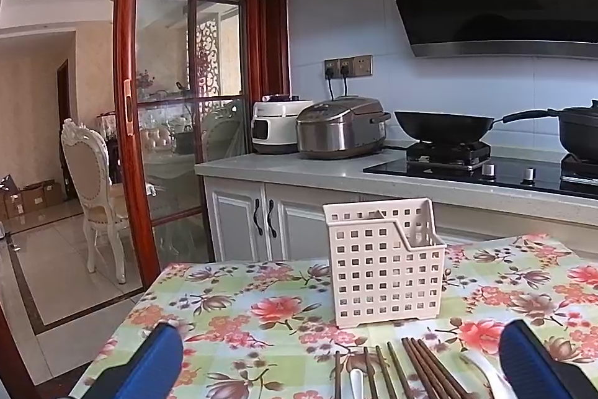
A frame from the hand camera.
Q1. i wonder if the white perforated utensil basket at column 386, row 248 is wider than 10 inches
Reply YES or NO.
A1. NO

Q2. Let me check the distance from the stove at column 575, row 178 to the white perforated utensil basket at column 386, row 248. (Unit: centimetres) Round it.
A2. approx 69 centimetres

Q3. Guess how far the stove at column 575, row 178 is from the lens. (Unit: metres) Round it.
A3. Roughly 0.85 metres from the viewpoint.

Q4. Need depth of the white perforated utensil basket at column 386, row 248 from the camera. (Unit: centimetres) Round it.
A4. The white perforated utensil basket at column 386, row 248 sits about 46 centimetres away.

